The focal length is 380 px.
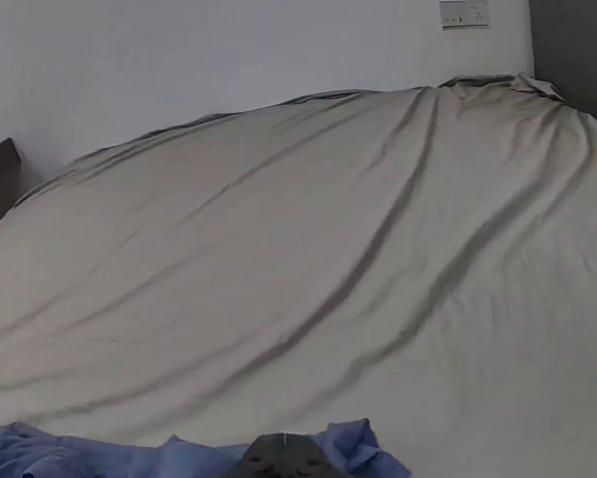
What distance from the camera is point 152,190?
2.847ft

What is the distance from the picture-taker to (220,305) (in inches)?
17.67

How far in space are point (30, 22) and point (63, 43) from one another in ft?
0.695

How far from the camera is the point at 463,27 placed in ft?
3.688

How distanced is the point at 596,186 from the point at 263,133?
836 mm

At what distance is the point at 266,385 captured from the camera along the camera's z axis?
0.332 m

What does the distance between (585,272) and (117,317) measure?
23.74 inches

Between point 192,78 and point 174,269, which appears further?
point 192,78

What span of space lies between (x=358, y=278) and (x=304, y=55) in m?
1.079

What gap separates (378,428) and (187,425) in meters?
0.172

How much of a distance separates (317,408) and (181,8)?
139.2cm

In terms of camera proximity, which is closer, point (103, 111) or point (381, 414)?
point (381, 414)

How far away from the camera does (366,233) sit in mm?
515

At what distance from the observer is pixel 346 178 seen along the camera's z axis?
26.75 inches

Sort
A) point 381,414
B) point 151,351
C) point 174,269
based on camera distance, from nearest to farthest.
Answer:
1. point 381,414
2. point 151,351
3. point 174,269

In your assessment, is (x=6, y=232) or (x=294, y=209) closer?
(x=294, y=209)

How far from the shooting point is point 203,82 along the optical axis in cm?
133.6

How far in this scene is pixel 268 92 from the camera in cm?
134.3

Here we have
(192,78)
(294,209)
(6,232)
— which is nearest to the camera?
(294,209)

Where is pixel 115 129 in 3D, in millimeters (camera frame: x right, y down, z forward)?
(-775, -485, 1456)

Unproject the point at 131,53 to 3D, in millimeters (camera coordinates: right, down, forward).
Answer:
(-637, -739, 1273)

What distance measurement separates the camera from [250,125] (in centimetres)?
117.2

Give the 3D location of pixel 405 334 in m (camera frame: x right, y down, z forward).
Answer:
(0.106, 0.092, 0.353)
